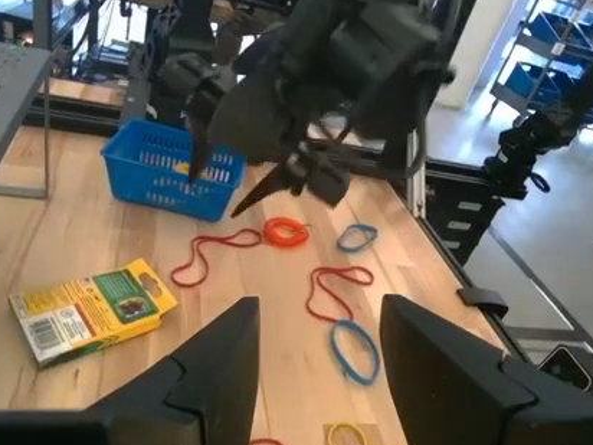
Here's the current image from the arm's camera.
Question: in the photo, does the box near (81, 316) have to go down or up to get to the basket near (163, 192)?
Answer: up

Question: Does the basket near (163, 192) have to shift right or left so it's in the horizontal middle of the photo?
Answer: right

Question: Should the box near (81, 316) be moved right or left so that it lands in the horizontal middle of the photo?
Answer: right

